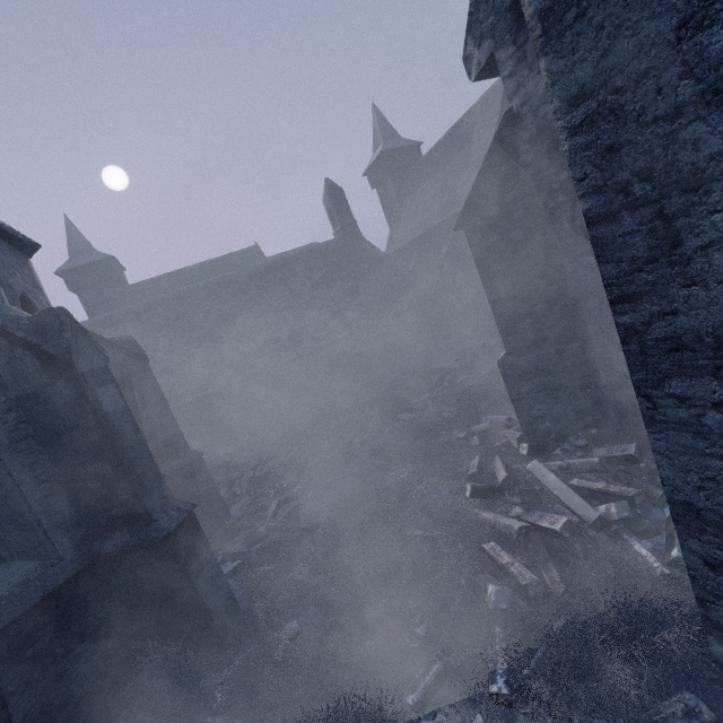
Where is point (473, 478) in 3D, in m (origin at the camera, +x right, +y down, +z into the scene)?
(1.99, 2.07, 6.41)

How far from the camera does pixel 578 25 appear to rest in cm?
221

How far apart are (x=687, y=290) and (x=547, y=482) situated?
14.2 ft

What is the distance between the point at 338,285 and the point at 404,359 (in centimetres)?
627

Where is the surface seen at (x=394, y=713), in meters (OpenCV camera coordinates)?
(0.35, 3.70, 3.80)

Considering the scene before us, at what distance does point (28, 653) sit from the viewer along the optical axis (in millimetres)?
4145

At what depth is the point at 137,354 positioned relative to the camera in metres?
7.98

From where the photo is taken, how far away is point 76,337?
4750mm

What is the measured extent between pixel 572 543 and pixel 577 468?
1.58m

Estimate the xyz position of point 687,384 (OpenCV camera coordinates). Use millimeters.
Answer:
(2243, 159, 2488)

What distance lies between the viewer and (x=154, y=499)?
16.6 feet

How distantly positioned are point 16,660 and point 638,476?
27.6ft

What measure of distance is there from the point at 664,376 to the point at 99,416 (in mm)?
6009

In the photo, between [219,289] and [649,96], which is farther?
[219,289]

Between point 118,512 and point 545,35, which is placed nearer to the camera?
point 545,35

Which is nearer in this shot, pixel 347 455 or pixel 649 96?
pixel 649 96

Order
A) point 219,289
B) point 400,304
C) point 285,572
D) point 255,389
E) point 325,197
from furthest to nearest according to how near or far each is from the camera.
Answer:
point 325,197, point 219,289, point 400,304, point 255,389, point 285,572

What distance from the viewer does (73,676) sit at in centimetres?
439

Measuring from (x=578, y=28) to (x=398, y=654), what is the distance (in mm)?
5990

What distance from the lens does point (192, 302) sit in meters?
21.9

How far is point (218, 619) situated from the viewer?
523cm

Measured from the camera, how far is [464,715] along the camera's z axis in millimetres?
3594

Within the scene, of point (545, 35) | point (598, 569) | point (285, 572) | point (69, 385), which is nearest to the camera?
point (545, 35)
